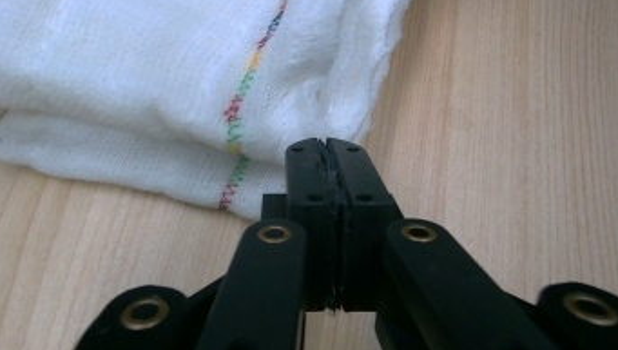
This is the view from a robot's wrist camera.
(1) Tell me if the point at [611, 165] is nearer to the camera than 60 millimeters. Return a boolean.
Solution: False
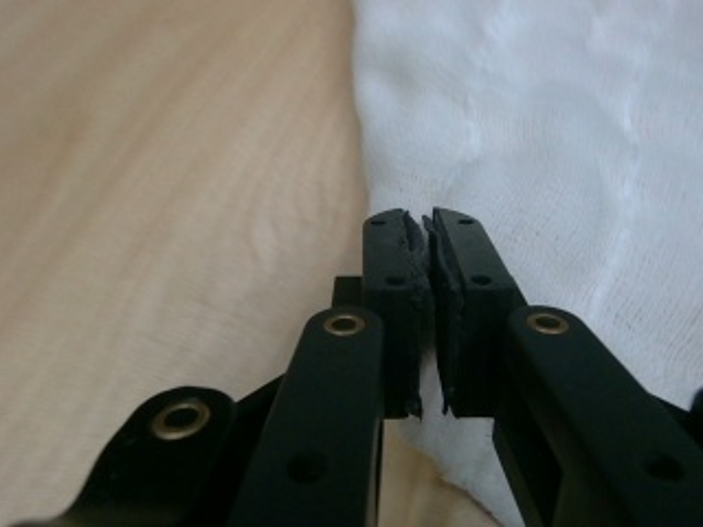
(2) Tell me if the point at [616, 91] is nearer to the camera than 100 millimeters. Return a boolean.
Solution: False
